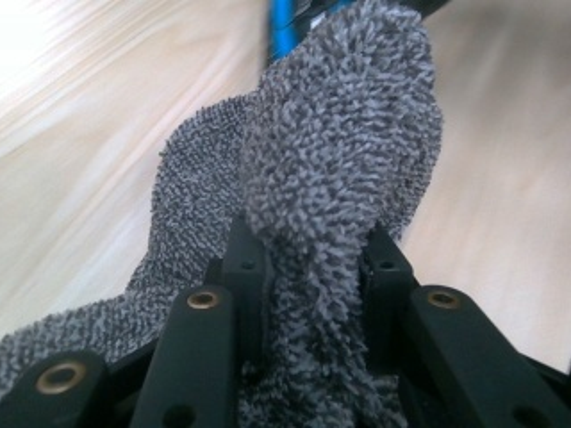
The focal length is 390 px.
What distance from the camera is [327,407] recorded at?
0.077 meters

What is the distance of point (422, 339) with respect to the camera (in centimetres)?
6.4

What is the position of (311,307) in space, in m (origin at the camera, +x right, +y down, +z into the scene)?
(0.005, 0.019, 0.078)

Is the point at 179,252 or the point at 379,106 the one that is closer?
the point at 379,106

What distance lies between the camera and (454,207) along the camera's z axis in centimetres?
18.1

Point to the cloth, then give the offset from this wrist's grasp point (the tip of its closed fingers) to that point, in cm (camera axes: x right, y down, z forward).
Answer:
[332, 179], offset (0.6, -1.5, -3.4)

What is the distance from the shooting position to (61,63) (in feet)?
0.564

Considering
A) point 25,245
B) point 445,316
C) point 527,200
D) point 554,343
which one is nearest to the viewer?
point 445,316

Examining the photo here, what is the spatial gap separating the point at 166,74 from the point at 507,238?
0.174 meters

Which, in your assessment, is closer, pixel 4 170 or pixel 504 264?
pixel 4 170

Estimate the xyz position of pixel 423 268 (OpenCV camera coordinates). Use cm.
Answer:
(5.7, 2.3, 16.4)

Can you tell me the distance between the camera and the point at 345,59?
0.082 meters

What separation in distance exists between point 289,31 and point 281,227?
12.5cm

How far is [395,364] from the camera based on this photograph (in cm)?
7.7

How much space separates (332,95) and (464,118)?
153 mm

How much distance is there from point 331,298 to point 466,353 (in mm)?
26

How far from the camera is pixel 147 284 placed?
10.4 cm

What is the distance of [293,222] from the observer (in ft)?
0.259
